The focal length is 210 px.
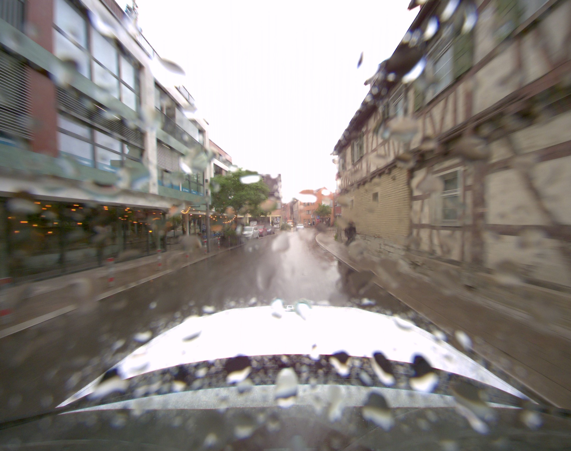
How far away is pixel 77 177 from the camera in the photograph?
650 cm

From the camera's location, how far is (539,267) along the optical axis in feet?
10.6

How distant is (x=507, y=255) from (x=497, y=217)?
0.71m

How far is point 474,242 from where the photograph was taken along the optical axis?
4.40m

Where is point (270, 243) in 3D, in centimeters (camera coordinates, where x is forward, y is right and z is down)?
(1836, -166, 160)

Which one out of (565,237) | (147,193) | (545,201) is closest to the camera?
(565,237)

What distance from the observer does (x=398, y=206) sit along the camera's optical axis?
7.40 meters

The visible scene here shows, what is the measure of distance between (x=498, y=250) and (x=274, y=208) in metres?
48.9

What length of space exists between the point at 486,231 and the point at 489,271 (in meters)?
0.75

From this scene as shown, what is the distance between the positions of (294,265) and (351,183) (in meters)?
6.56

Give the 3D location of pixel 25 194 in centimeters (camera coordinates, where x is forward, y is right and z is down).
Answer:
(547, -675, -76)

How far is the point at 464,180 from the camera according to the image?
186 inches

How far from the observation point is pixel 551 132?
10.2ft

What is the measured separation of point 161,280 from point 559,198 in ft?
33.5

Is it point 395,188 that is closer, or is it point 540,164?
point 540,164

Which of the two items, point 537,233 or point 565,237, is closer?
point 565,237

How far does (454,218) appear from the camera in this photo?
515cm

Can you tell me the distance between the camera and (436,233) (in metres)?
5.59

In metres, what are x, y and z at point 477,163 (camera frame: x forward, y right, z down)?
(4.35, 3.83, -1.23)

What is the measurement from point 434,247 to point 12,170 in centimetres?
1077

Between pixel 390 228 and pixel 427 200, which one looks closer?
pixel 427 200

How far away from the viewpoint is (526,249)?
342 centimetres

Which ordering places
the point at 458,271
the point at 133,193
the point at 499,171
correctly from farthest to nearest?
1. the point at 133,193
2. the point at 458,271
3. the point at 499,171
